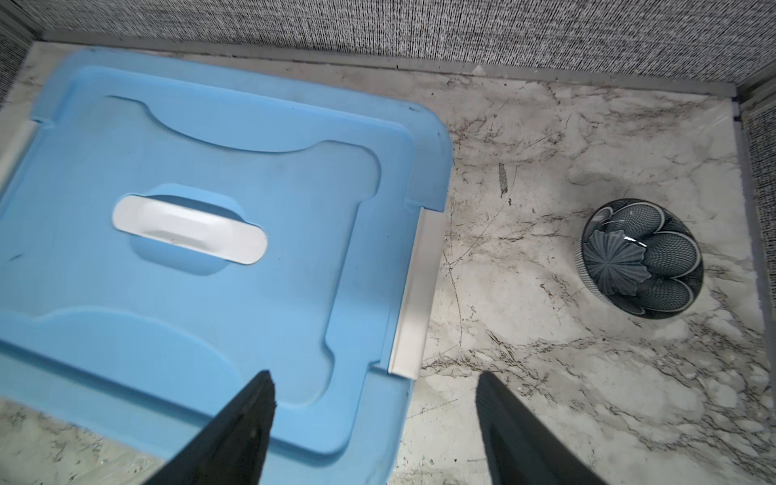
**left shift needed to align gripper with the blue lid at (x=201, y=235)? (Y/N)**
Y.

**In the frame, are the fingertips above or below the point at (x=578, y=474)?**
Above.

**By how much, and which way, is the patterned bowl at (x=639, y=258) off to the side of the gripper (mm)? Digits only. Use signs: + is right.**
303

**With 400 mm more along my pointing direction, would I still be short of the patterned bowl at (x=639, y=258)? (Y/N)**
N.

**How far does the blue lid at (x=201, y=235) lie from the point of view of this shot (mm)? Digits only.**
181

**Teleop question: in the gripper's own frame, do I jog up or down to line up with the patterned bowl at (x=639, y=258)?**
down

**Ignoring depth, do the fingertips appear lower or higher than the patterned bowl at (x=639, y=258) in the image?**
Lower.

